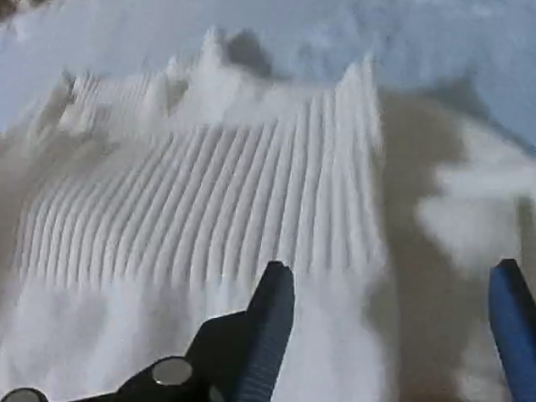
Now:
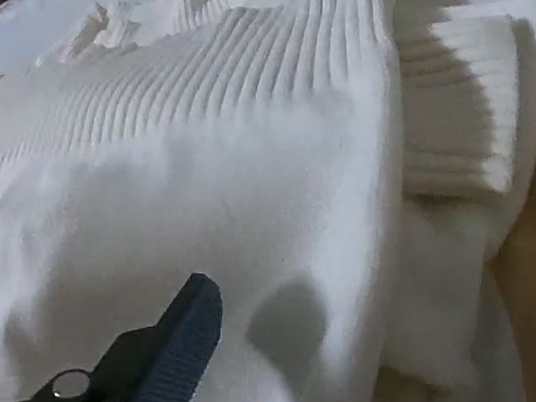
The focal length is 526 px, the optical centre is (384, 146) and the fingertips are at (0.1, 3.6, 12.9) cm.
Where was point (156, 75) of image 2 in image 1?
[135, 201]
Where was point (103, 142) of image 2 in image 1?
[84, 284]
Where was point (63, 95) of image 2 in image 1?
[32, 203]
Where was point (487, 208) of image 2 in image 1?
out of view
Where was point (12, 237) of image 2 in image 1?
out of view
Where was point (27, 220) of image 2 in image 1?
[11, 353]
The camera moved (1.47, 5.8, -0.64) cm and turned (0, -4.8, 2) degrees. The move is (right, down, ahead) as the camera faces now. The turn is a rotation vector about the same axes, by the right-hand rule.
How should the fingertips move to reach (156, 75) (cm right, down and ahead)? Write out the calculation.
In image 1: (135, 201)
Lens distortion: too large to triangulate
Depth ≈ 20.7 cm
Right of the camera ≈ -9.7 cm
Down from the camera ≈ -3.0 cm
From the fingertips = (right, down, depth) - fingertips = (-9.7, -3.0, 20.7) - (0.1, 3.6, 12.9) = (-9.8, -6.6, 7.8) cm
Between the fingers? no
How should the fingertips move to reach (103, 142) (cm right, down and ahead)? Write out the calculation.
In image 1: (84, 284)
Lens distortion: too large to triangulate
Depth ≈ 19.5 cm
Right of the camera ≈ -11.6 cm
Down from the camera ≈ -0.1 cm
From the fingertips = (right, down, depth) - fingertips = (-11.6, -0.1, 19.5) - (0.1, 3.6, 12.9) = (-11.7, -3.7, 6.6) cm
Between the fingers? no
